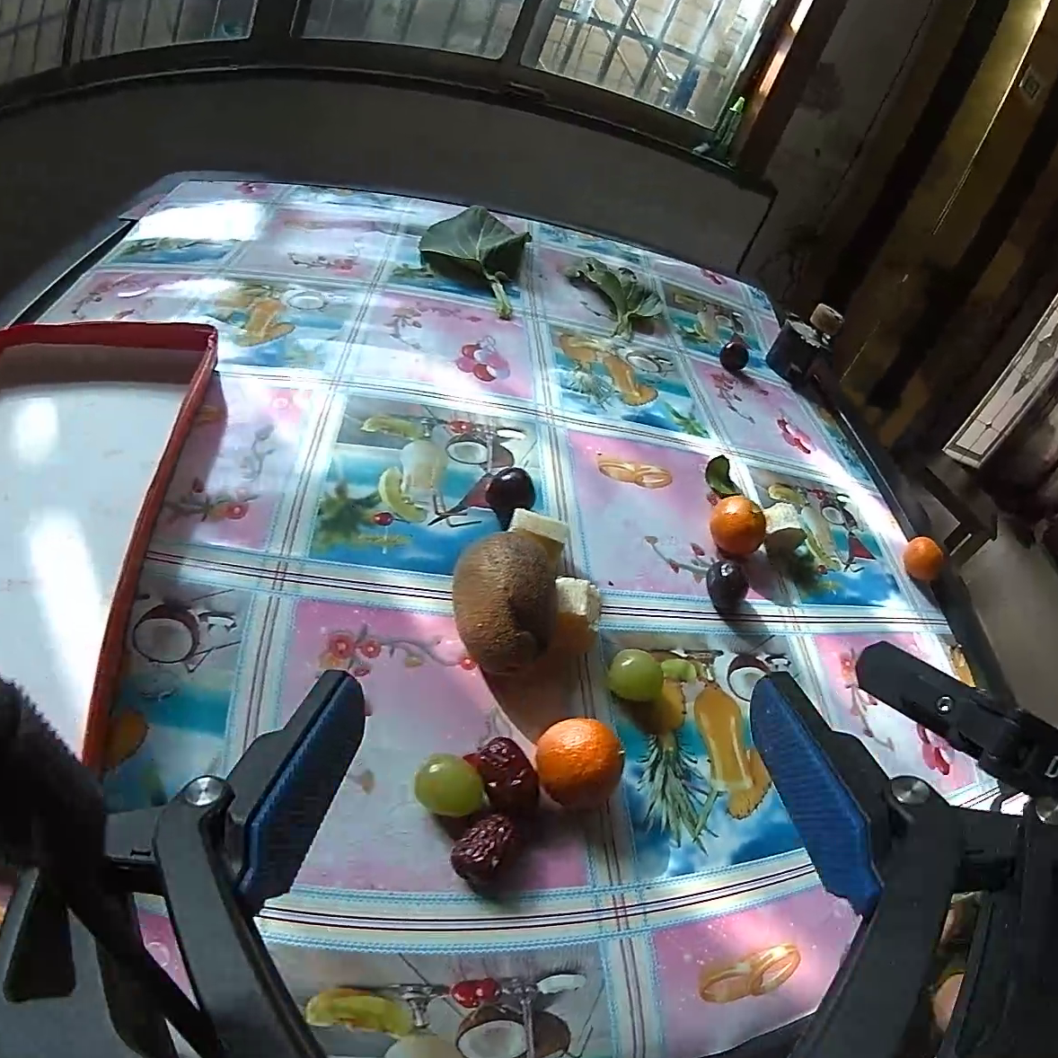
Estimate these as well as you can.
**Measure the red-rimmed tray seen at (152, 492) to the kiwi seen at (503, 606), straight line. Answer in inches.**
Approx. 6.8 inches.

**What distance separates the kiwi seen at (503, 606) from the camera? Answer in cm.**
Approx. 21.8 centimetres.

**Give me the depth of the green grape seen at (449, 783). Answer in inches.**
Approx. 7.2 inches.

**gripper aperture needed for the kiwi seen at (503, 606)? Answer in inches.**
Approx. 1.7 inches.

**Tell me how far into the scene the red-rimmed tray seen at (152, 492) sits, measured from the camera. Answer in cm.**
Approx. 20.5 centimetres.

